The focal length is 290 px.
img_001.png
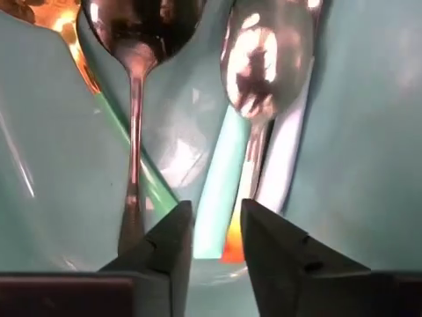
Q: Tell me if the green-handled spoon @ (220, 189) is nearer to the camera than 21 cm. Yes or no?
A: yes
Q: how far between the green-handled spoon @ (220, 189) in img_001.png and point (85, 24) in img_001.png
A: 10.0 cm
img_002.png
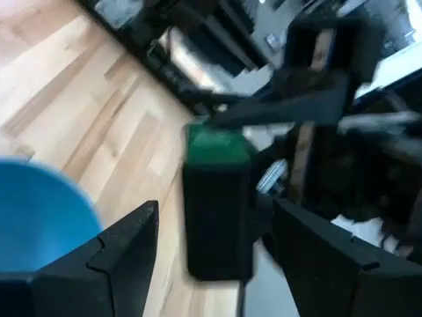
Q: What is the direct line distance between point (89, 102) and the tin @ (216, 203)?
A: 34.9 cm
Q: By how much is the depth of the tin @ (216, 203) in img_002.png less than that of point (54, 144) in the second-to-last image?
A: 3.3 cm
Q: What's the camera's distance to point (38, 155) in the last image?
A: 30.5 cm
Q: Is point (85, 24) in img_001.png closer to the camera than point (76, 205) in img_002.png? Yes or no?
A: yes
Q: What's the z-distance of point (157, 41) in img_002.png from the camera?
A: 53.8 cm
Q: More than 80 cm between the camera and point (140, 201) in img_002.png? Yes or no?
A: no
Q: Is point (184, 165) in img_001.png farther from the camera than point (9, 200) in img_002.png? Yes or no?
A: no
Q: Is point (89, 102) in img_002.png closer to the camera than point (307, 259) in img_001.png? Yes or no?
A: no
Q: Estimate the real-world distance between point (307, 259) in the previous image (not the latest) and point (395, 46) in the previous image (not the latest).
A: 11.0 cm
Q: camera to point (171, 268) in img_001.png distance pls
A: 6.0 cm
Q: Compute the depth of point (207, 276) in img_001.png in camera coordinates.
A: 21.2 cm
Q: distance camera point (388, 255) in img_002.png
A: 6.7 cm
